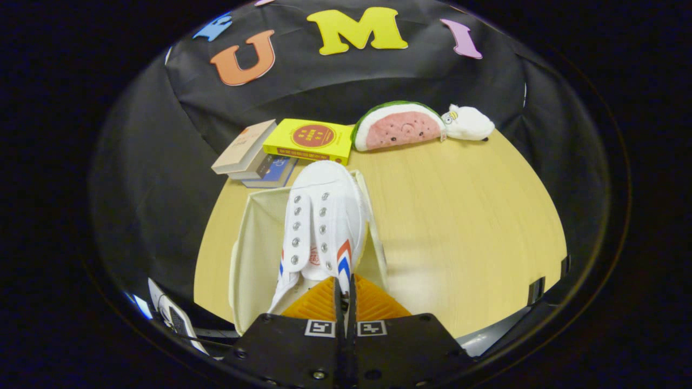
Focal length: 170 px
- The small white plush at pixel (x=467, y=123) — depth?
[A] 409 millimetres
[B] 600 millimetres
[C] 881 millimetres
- [A] 409 millimetres
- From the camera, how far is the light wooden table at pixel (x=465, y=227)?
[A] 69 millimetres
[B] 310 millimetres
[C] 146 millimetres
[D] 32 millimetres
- [B] 310 millimetres
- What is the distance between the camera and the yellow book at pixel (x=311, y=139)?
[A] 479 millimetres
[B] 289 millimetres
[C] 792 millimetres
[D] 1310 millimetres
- [A] 479 millimetres
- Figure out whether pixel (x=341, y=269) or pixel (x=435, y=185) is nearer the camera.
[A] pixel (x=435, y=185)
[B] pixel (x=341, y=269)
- [B] pixel (x=341, y=269)
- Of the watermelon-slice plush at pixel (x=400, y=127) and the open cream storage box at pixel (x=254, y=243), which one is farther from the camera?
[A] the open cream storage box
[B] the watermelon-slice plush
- [B] the watermelon-slice plush
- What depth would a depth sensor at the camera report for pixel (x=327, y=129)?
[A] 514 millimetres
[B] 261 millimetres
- [A] 514 millimetres
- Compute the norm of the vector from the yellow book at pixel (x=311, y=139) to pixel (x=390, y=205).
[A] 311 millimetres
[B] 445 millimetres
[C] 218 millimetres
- [A] 311 millimetres
